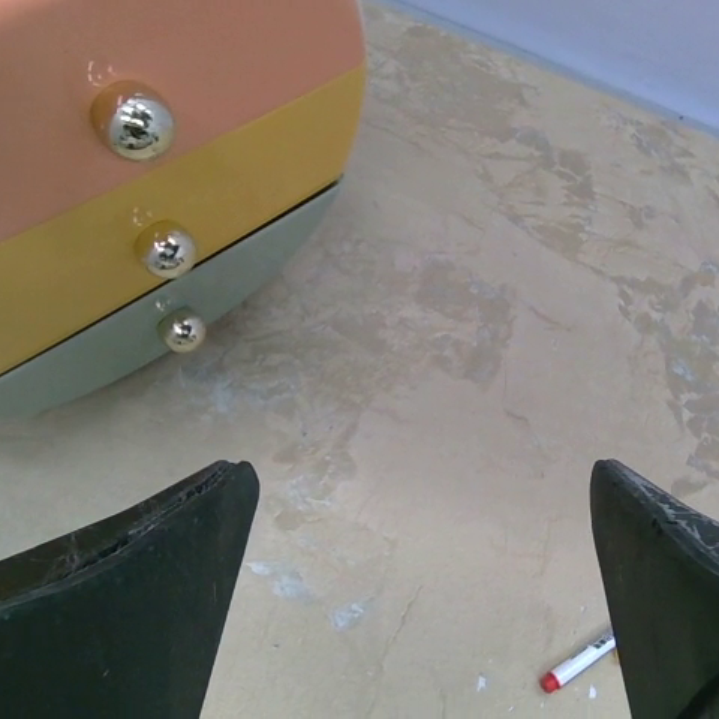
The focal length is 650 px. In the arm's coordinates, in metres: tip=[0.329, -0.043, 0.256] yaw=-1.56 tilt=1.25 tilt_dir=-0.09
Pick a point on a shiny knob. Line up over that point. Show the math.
Shiny knob: pixel (132, 119)
Going straight down, the gripper lands at: (310, 567)
Offset right in the image ≈ -0.083 m
Offset up in the image ≈ 0.103 m
Image right, in the arm's axes = (cos(yaw), sin(yaw)) = (cos(-1.56), sin(-1.56)) = (0.011, -1.000)
Image up, in the arm's axes = (-sin(yaw), cos(yaw)) = (1.000, 0.011)
Move = offset right × image right + offset up × image up = -0.083 × (0.011, -1.000) + 0.103 × (1.000, 0.011) = (0.102, 0.084) m
Target = tip + move = (0.329, -0.043) + (0.102, 0.084) = (0.431, 0.041) m
Length of the move = √(0.102² + 0.084²) = 0.132 m
Lined up before the move (within 0.02 m)? 0.132 ≥ 0.02, so no
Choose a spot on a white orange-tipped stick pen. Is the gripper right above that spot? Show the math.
White orange-tipped stick pen: pixel (563, 673)
Going straight down, the gripper lands at: (310, 567)
Offset right in the image ≈ 0.149 m
Offset up in the image ≈ -0.057 m
Image right, in the arm's axes = (cos(yaw), sin(yaw)) = (cos(-1.56), sin(-1.56)) = (0.011, -1.000)
Image up, in the arm's axes = (-sin(yaw), cos(yaw)) = (1.000, 0.011)
Move = offset right × image right + offset up × image up = 0.149 × (0.011, -1.000) + (-0.057) × (1.000, 0.011) = (-0.055, -0.150) m
Target = tip + move = (0.329, -0.043) + (-0.055, -0.150) = (0.274, -0.193) m
Length of the move = √((-0.055)² + (-0.150)²) = 0.160 m
Lined up (within 0.02 m)? 0.160 ≥ 0.02, so no
